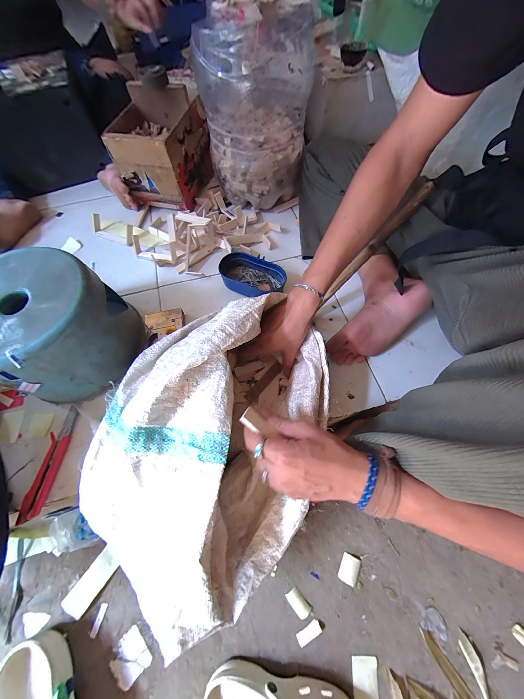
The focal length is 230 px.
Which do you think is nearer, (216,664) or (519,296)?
(519,296)

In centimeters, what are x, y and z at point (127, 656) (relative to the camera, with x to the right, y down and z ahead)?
(-22.8, 51.9, 39.7)

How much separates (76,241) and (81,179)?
274mm

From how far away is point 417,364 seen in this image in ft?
1.556

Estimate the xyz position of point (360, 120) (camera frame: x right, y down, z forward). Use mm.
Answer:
(257, -598, 611)

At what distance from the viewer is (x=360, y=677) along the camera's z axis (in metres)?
0.405

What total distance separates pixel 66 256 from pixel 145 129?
0.458 metres

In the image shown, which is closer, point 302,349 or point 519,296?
point 519,296

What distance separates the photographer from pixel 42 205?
65.2 cm

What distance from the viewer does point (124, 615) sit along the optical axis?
0.415 m

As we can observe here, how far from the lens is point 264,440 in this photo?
270mm

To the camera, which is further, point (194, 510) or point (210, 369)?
point (210, 369)

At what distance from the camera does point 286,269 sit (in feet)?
1.929

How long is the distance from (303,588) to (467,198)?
28.82 inches

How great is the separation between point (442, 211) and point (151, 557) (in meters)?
0.688

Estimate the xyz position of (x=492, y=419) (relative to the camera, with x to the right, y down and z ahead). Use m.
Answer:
(0.159, 0.049, 0.162)

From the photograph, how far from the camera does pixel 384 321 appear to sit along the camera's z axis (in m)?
0.456

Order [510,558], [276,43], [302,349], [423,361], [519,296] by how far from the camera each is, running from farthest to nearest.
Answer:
[276,43] > [423,361] > [302,349] > [510,558] > [519,296]

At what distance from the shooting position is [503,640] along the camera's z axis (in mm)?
424

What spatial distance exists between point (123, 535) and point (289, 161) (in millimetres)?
785

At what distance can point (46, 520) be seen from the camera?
0.460 metres

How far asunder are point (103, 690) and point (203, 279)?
0.756m

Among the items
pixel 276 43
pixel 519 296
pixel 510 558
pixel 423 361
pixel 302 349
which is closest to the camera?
pixel 519 296
